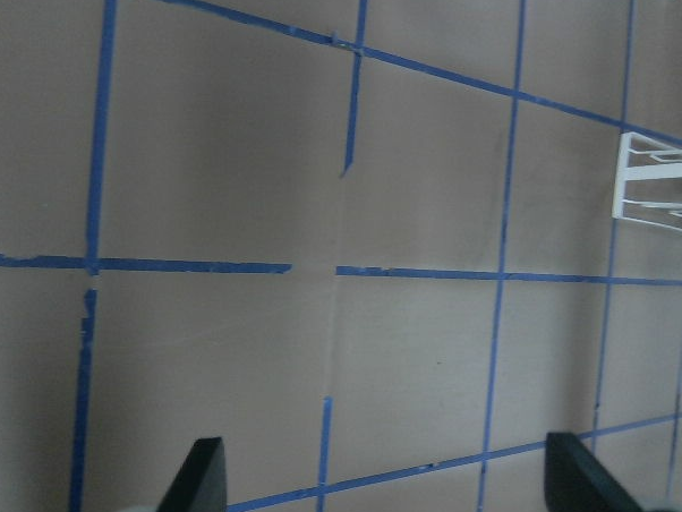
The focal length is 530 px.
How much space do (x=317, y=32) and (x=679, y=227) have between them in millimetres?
728

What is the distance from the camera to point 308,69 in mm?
537

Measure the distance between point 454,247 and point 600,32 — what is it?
41.5 cm

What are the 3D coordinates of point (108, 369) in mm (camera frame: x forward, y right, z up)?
(454, -202, -99)

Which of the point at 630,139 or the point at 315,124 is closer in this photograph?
the point at 315,124

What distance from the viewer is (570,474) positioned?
0.421 ft

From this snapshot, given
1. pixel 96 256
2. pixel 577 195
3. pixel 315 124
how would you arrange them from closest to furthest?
pixel 96 256
pixel 315 124
pixel 577 195

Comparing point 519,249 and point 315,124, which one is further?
point 519,249

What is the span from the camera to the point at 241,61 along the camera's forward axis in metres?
0.502

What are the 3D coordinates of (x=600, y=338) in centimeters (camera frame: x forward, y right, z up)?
(80.7, 40.0, -12.6)

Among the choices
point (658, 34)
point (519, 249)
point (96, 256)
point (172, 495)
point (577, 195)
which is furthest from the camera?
point (658, 34)

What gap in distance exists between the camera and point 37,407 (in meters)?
0.428

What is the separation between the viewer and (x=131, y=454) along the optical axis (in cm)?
46.7

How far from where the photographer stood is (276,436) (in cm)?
53.8

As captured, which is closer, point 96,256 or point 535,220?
point 96,256

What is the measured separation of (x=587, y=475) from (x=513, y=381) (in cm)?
63.2

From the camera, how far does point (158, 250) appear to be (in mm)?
471

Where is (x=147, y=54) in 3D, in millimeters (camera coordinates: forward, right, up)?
(459, -169, 176)

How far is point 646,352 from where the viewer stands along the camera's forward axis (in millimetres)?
873

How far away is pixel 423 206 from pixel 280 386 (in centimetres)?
26.3

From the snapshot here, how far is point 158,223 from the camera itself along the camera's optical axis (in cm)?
47.0

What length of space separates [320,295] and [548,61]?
0.461 m

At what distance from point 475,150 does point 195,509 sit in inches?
23.83
